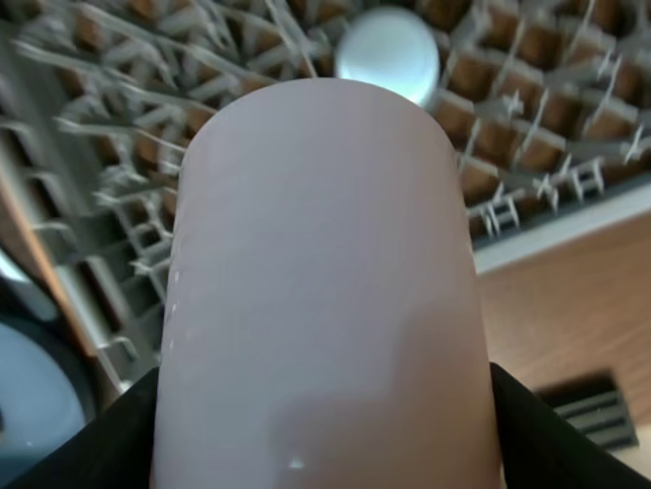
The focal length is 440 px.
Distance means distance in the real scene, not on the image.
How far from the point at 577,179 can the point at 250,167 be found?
326 mm

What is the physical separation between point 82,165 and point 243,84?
14.8 centimetres

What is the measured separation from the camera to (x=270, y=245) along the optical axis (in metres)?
0.073

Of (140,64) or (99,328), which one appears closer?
(99,328)

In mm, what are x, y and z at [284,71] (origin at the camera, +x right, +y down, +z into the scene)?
(-32, -136, 345)

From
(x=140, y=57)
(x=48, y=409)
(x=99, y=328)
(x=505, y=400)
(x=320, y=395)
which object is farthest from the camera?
(x=48, y=409)

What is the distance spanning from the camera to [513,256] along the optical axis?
339 millimetres

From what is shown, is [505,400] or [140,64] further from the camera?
[140,64]

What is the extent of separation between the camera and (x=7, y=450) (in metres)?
0.462

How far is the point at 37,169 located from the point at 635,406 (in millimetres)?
529

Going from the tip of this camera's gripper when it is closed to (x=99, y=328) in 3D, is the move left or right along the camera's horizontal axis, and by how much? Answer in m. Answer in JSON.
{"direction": "left", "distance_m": 0.165}

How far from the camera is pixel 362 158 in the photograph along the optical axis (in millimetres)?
81

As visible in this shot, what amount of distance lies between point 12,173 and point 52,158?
39 millimetres

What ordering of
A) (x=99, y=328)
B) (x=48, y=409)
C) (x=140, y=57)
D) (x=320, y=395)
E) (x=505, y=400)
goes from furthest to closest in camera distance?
(x=48, y=409)
(x=140, y=57)
(x=99, y=328)
(x=505, y=400)
(x=320, y=395)

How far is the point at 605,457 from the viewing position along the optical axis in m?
0.064

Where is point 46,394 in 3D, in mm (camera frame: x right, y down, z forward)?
(-283, 152, 448)

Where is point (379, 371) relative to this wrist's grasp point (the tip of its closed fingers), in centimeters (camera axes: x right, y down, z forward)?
(0.7, -1.5, -2.9)

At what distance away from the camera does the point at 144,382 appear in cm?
9.0

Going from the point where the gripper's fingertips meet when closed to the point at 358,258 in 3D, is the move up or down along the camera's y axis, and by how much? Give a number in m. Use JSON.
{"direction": "up", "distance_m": 0.032}

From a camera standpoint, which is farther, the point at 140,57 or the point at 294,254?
the point at 140,57

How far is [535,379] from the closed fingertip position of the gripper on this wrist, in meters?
0.361

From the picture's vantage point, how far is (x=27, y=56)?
0.350 m

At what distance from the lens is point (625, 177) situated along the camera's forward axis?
32.7 cm

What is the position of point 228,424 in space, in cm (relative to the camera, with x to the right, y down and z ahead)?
(-1.4, 2.6, 6.4)

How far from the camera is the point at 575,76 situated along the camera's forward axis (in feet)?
1.023

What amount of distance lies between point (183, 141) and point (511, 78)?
267mm
